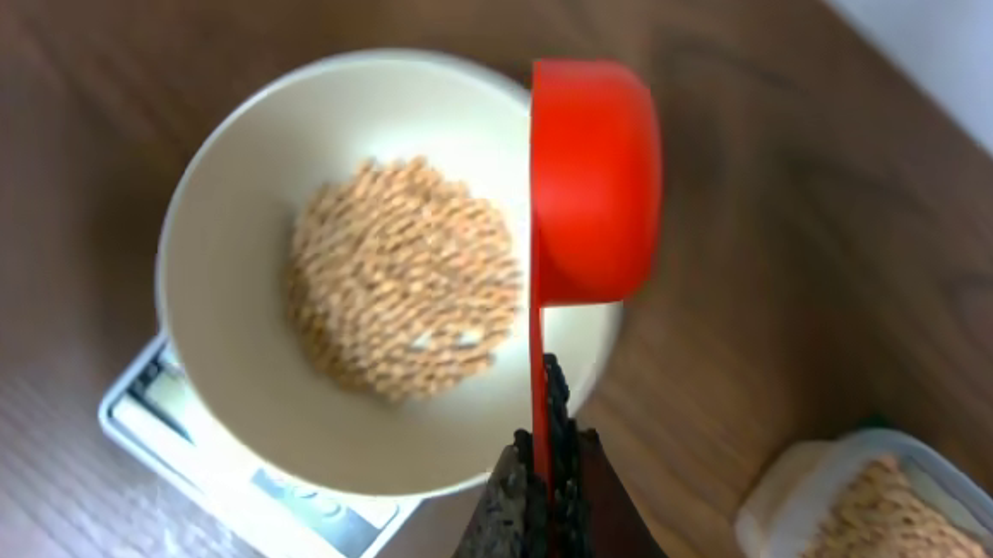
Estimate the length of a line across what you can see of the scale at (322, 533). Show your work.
Physical size ≈ 15.3 cm
Opposite edges: (125, 370), (377, 553)
Size in pixels = sqrt((377 - 125)^2 + (553 - 370)^2) = 311 px
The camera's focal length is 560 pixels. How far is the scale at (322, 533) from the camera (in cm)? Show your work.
Depth = focal length * physical size / size in pixels = 560 * 15.3 / 311 = 27.5 cm
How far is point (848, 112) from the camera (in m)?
0.358
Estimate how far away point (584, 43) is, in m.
0.332
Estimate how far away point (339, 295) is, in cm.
25.7
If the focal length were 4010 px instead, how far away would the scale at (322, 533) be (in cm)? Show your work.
Depth = focal length * physical size / size in pixels = 4010 * 15.3 / 311 = 197.3 cm
